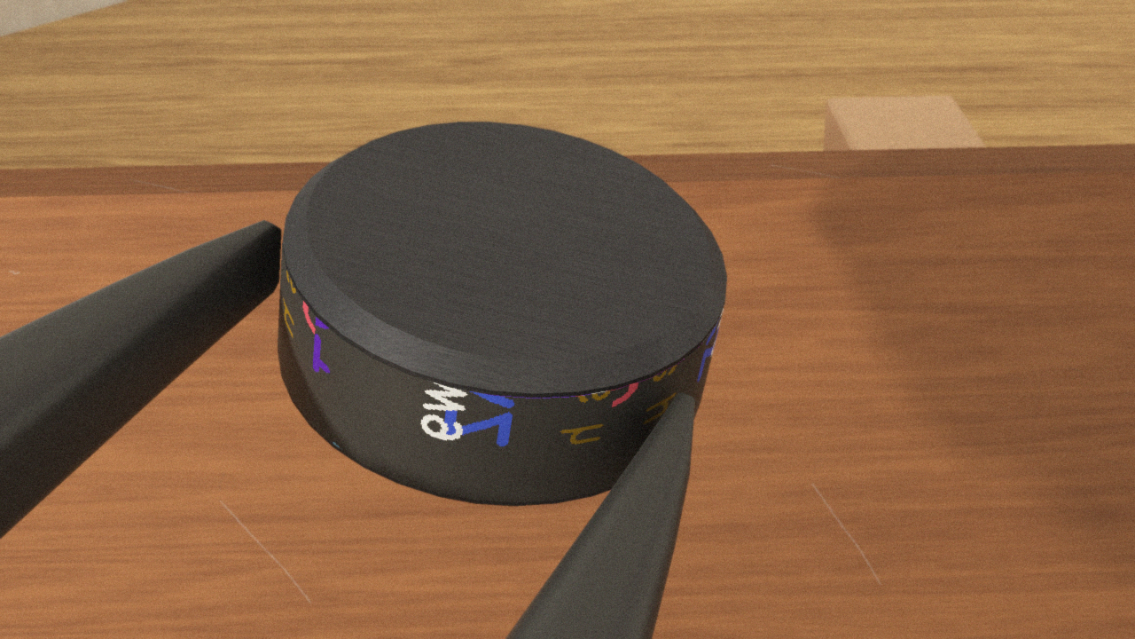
Looking at the can seen at <494, 310> and the point at <1034, 435>, the one further back is the point at <1034, 435>.
The distance from the camera to the point at <50, 403> is 28.2 cm.
Straight-line distance, the can seen at <494, 310> to the point at <6, 321>: 23.5 cm.
In this photo, of the point at <647, 280> and the point at <6, 321>, the more distant one is the point at <6, 321>.
The point at <450, 503> sits 52.4 cm from the camera.
